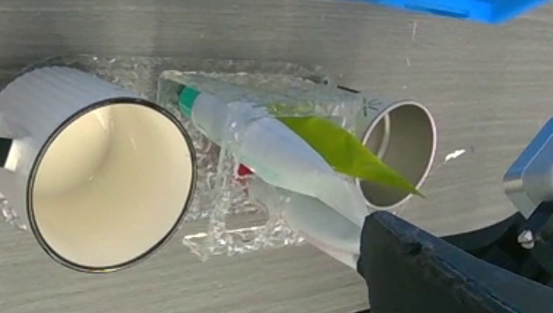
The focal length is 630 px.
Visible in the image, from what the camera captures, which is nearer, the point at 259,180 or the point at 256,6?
the point at 259,180

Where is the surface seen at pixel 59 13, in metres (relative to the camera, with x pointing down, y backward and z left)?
(-0.083, -0.351, 0.126)

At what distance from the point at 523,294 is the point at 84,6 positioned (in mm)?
320

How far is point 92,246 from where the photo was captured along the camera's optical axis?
1.011 feet

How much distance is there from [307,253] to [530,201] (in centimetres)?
34.5

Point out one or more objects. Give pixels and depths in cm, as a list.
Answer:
- white mug (111, 185): 36.3 cm

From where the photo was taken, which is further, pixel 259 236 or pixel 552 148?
pixel 259 236

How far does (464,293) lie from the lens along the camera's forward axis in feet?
0.33

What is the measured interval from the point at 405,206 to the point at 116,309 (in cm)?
30.0

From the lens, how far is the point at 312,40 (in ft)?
1.58

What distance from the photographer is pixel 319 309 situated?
58.5 cm

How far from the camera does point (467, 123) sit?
0.64m

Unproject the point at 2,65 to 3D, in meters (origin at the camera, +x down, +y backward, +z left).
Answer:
(-0.052, -0.338, 0.155)

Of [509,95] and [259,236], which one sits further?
[509,95]

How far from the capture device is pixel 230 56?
43.8 cm

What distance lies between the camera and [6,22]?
333mm

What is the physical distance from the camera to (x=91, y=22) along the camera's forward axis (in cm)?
36.5

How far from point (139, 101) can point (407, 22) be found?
0.32 meters
